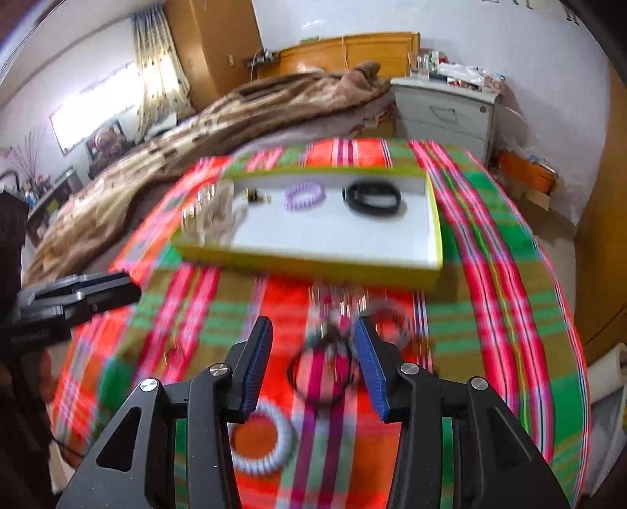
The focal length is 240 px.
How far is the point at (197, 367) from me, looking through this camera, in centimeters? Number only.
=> 16.9
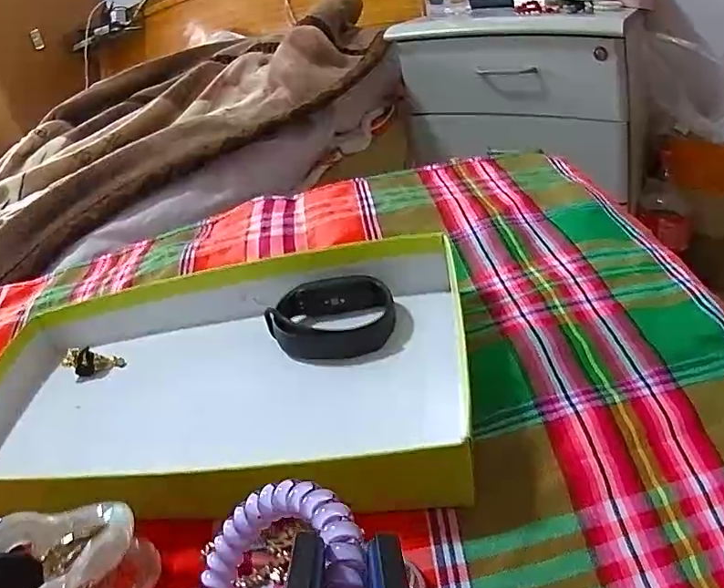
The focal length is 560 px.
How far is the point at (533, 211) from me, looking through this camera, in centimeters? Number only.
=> 36.7
